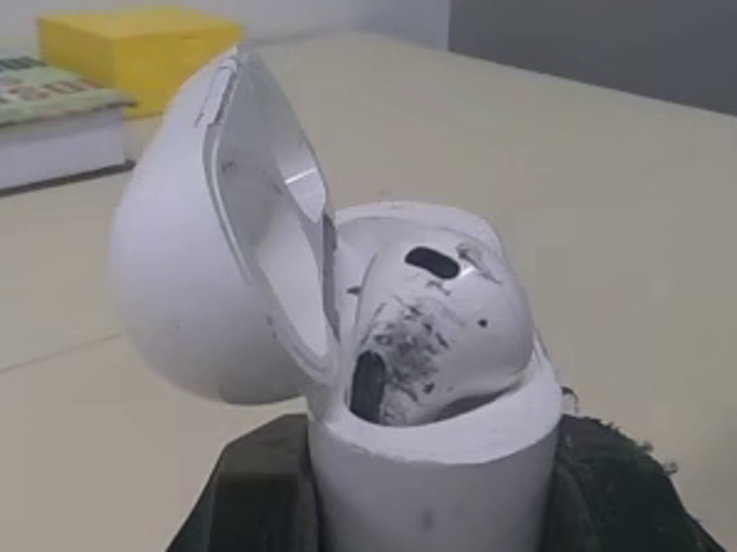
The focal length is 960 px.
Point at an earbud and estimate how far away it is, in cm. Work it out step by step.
Position in the image: (444, 328)
Edges: (441, 232), (441, 417)
Apparent size = 417 - 232 = 185 px
Physical size ~ 1.5 cm
Distance = focal length * physical size / apparent size = 960 * 1.5 / 185 = 7.8 cm
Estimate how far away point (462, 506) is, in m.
0.072
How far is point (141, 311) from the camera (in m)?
0.068
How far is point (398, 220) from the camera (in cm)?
8.6
